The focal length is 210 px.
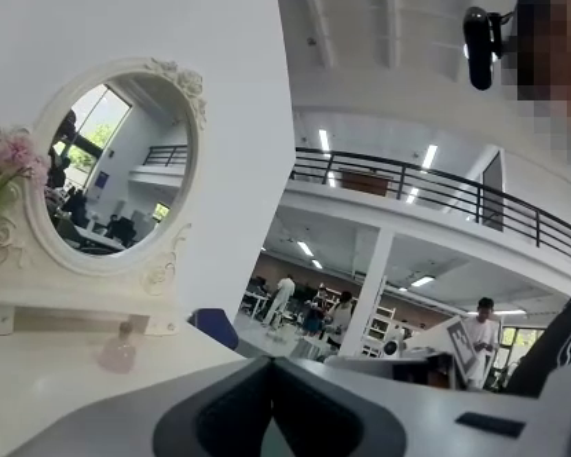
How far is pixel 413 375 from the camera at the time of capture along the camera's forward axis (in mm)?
138

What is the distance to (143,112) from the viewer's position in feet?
1.705

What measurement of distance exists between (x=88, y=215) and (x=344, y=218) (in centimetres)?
316.4

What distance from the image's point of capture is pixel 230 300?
48.59 inches

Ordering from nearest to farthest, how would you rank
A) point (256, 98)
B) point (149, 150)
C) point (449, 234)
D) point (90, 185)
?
1. point (90, 185)
2. point (149, 150)
3. point (256, 98)
4. point (449, 234)

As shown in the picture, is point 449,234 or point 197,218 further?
point 449,234

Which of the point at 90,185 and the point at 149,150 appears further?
the point at 149,150

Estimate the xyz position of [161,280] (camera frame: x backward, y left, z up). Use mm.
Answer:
(-667, 454, -182)

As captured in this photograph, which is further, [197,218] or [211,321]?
[211,321]

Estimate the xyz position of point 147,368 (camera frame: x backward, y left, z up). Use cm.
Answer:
(-37.8, 33.9, -34.1)

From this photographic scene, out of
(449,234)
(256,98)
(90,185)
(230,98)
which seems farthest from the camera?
(449,234)

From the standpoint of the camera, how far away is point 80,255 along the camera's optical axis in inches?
16.03

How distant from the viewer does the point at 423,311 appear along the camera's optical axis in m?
4.512

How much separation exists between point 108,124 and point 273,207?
114.6 centimetres

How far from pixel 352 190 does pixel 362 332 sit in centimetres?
212.7

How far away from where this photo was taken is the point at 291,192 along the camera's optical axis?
366.7 cm

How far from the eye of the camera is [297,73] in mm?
4650

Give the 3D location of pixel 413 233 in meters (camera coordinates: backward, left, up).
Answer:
(-2.838, -1.867, -0.032)

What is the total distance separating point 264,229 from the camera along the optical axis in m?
1.469

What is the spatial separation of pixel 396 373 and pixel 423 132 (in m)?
5.734

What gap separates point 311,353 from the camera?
266.2cm

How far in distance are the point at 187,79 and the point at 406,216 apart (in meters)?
3.190

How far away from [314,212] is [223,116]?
9.076 feet
